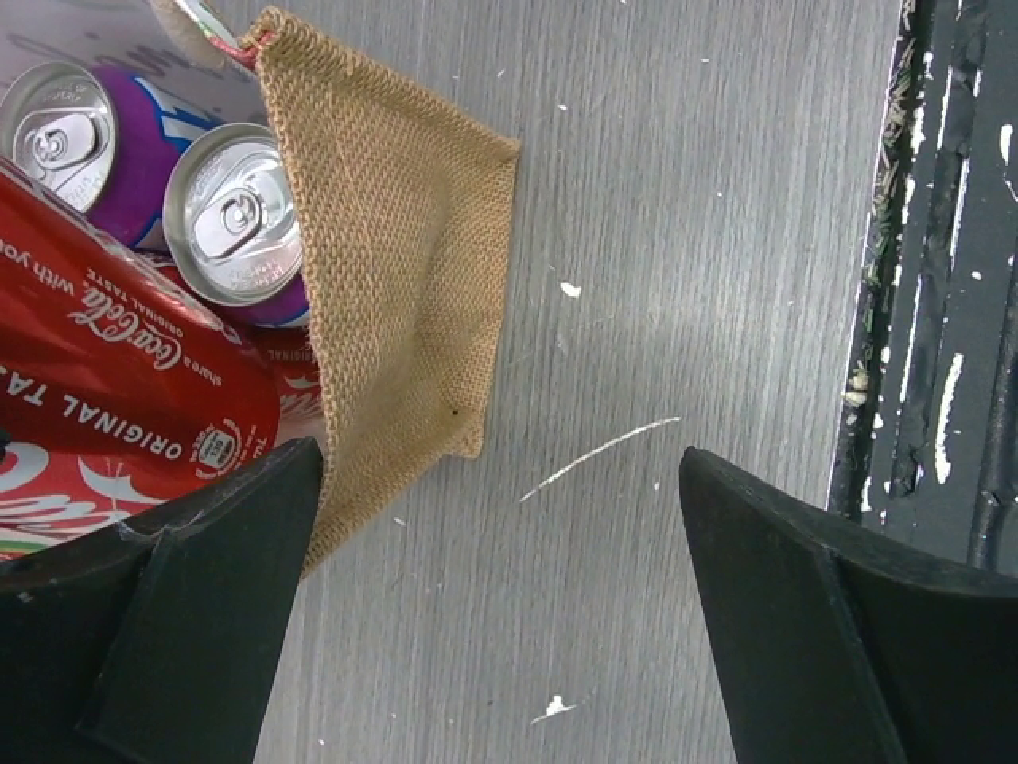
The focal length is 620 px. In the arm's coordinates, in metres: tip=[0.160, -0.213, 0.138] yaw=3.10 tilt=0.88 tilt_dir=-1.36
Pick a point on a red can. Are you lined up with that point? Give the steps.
Red can: at (121, 370)
Where the gripper would land if lowered straight down: (585, 414)
Offset right in the picture ≈ -0.082 m
Offset up in the picture ≈ 0.019 m
Picture right, in the arm's axes = (cos(yaw), sin(yaw)) = (cos(3.10), sin(3.10)) = (-0.999, 0.042)
Picture up, in the arm's axes = (-sin(yaw), cos(yaw)) = (-0.042, -0.999)
Move = offset right * picture right + offset up * picture up = -0.082 * (-0.999, 0.042) + 0.019 * (-0.042, -0.999) = (0.081, -0.022) m
New position = tip + move = (0.160, -0.213) + (0.081, -0.022) = (0.241, -0.235) m
Length of the move = sqrt(0.081^2 + (-0.022)^2) = 0.084 m
Lined up (within 0.02 m)? 0.084 >= 0.02, so no
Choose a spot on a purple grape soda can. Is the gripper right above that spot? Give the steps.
Purple grape soda can: at (228, 210)
Where the gripper would land if lowered straight down: (585, 414)
Offset right in the picture ≈ -0.088 m
Offset up in the picture ≈ 0.065 m
Picture right, in the arm's axes = (cos(yaw), sin(yaw)) = (cos(3.10), sin(3.10)) = (-0.999, 0.042)
Picture up, in the arm's axes = (-sin(yaw), cos(yaw)) = (-0.042, -0.999)
Move = offset right * picture right + offset up * picture up = -0.088 * (-0.999, 0.042) + 0.065 * (-0.042, -0.999) = (0.085, -0.069) m
New position = tip + move = (0.160, -0.213) + (0.085, -0.069) = (0.245, -0.282) m
Length of the move = sqrt(0.085^2 + (-0.069)^2) = 0.109 m
Lined up (within 0.02 m)? 0.109 >= 0.02, so no
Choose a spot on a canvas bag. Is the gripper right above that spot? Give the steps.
Canvas bag: at (401, 183)
Where the gripper would land if lowered straight down: (585, 414)
Offset right in the picture ≈ -0.045 m
Offset up in the picture ≈ 0.078 m
Picture right, in the arm's axes = (cos(yaw), sin(yaw)) = (cos(3.10), sin(3.10)) = (-0.999, 0.042)
Picture up, in the arm's axes = (-sin(yaw), cos(yaw)) = (-0.042, -0.999)
Move = offset right * picture right + offset up * picture up = -0.045 * (-0.999, 0.042) + 0.078 * (-0.042, -0.999) = (0.042, -0.080) m
New position = tip + move = (0.160, -0.213) + (0.042, -0.080) = (0.202, -0.293) m
Length of the move = sqrt(0.042^2 + (-0.080)^2) = 0.090 m
Lined up (within 0.02 m)? 0.090 >= 0.02, so no
